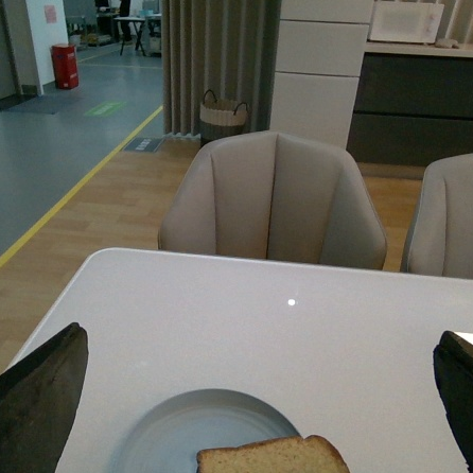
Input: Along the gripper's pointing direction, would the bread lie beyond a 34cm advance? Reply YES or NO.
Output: NO.
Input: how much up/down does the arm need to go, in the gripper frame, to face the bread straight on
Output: 31.7cm down.
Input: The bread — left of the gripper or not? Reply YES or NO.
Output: NO.
